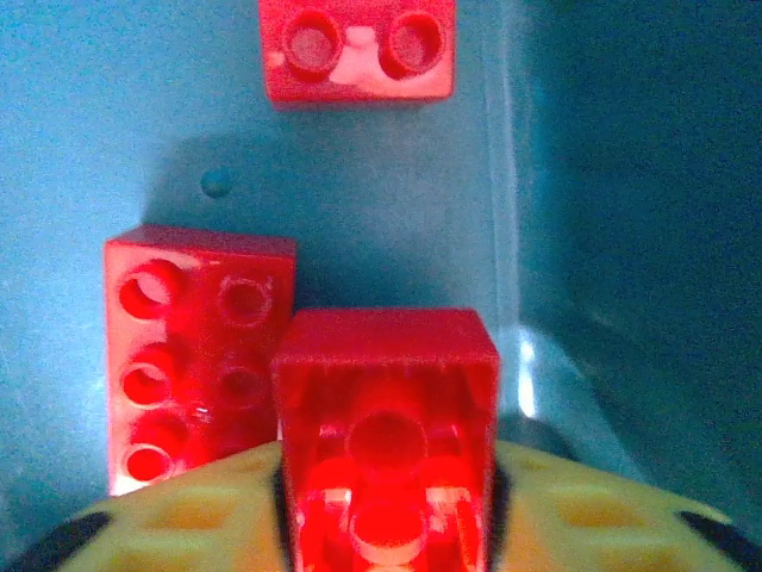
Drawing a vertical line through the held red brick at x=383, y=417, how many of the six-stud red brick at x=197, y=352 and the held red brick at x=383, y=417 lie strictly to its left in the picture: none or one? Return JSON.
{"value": "one"}
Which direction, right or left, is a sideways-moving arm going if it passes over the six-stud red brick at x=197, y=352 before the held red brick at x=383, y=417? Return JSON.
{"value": "right"}
